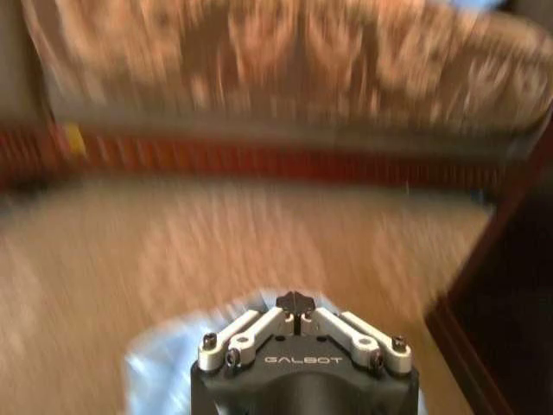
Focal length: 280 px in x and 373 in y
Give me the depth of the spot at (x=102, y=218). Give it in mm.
about 634mm
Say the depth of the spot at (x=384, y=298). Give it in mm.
about 681mm
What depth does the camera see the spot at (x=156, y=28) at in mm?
about 491mm
